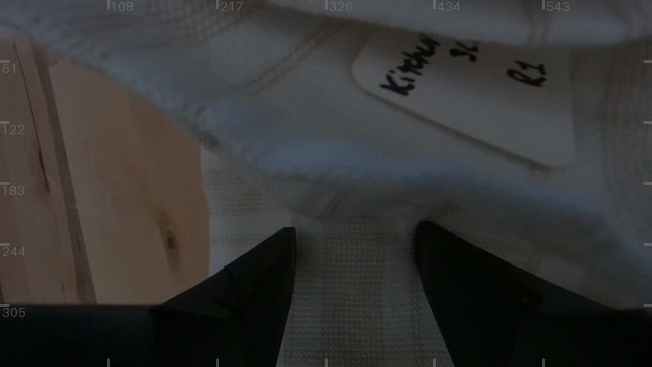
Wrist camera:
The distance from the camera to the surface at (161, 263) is 14.1 cm.
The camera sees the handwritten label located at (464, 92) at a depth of 11.0 cm.
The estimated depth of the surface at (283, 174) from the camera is 11.1 cm.
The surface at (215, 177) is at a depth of 12.2 cm.
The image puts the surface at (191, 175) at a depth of 13.9 cm.
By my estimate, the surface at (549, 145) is 10.3 cm from the camera.
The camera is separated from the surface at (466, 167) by 10.4 cm.
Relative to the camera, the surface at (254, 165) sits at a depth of 11.4 cm.
